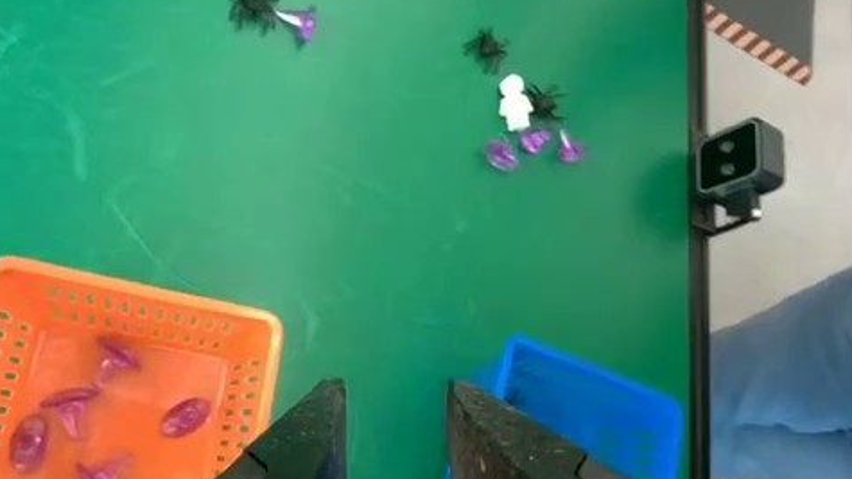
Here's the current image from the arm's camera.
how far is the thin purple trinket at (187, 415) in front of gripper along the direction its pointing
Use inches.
5.5 in
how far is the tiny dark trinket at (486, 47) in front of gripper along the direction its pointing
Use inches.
12.7 in
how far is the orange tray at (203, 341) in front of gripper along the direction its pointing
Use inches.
5.7 in
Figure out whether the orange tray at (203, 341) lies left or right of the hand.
left
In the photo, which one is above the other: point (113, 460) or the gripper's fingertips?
the gripper's fingertips
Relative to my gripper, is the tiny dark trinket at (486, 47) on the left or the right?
right
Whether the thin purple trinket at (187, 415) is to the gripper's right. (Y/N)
N
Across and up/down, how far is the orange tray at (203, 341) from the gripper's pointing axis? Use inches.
left by 3.0 in; down by 2.0 in
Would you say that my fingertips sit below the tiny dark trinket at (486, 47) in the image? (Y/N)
Y
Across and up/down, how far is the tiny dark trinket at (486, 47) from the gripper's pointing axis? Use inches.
right by 3.2 in; up by 3.3 in
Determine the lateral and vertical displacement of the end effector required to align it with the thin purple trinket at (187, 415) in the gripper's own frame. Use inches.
left by 3.3 in; down by 3.4 in
